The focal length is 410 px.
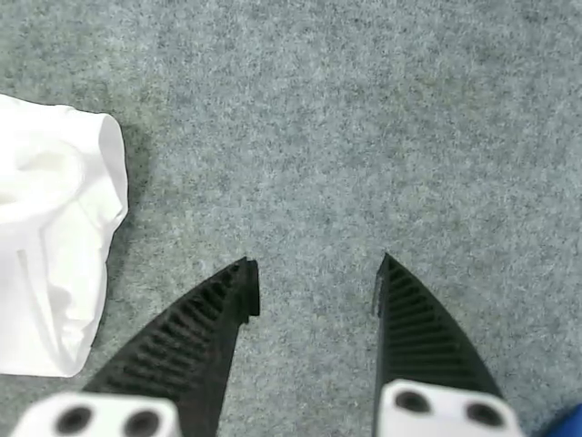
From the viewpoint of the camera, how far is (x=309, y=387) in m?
0.239

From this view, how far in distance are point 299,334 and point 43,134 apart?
16.6 cm

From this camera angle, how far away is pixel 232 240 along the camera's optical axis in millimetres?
223

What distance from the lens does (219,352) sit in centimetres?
9.9

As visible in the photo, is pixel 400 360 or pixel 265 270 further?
pixel 265 270

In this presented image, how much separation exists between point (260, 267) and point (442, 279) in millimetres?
103

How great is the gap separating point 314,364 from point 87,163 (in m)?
0.160

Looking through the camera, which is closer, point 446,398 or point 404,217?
point 446,398

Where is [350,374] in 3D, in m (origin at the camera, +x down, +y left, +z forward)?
(0.093, -0.037, 0.239)

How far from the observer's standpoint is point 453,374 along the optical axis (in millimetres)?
83

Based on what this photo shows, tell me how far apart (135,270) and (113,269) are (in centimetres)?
1.2

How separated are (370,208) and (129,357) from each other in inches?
6.35

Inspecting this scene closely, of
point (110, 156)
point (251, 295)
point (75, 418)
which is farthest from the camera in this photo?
point (110, 156)

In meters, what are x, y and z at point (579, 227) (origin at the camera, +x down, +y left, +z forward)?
(0.008, -0.166, 0.234)

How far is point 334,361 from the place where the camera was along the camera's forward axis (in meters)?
0.238

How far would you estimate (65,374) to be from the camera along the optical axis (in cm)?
22.6

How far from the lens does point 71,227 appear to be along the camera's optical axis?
0.207 metres

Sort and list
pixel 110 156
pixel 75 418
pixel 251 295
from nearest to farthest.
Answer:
pixel 75 418 → pixel 251 295 → pixel 110 156

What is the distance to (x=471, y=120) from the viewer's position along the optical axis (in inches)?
8.70

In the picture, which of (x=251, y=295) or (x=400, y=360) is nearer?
(x=400, y=360)

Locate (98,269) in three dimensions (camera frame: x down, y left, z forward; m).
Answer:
(0.029, 0.098, 0.218)

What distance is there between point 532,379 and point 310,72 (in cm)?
21.9

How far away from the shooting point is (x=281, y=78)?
0.698 feet
